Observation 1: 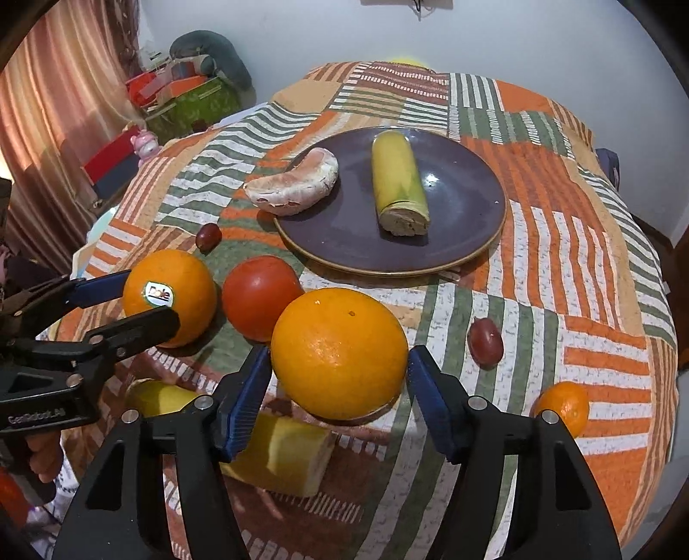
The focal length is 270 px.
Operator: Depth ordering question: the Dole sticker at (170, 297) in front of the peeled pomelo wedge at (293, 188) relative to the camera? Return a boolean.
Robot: True
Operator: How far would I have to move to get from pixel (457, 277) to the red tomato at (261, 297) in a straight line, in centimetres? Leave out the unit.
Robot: 12.2
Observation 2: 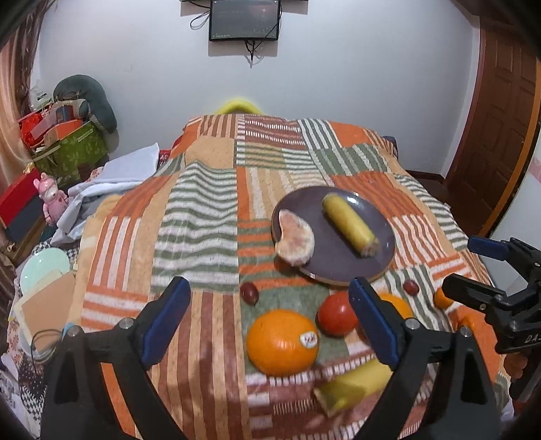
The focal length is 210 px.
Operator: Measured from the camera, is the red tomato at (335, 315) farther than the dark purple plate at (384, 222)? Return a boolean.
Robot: False
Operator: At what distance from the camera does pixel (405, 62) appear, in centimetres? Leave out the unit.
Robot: 101.5
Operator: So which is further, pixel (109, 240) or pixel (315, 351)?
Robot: pixel (109, 240)
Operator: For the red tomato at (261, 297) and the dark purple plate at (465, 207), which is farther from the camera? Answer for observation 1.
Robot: dark purple plate
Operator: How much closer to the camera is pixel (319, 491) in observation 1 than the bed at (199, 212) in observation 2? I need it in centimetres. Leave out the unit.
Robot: 22.1
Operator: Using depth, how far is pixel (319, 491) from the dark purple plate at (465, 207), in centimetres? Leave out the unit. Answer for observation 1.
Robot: 21.4
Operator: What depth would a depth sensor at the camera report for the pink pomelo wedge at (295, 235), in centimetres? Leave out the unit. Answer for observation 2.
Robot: 27.7
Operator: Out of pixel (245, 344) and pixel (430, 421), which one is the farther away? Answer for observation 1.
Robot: pixel (245, 344)
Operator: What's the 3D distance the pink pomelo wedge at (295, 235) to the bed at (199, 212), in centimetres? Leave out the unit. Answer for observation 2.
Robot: 15.2
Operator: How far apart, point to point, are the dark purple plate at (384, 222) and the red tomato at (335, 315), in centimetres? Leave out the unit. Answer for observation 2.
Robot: 20.4
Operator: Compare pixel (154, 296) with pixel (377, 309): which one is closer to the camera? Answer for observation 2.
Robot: pixel (377, 309)
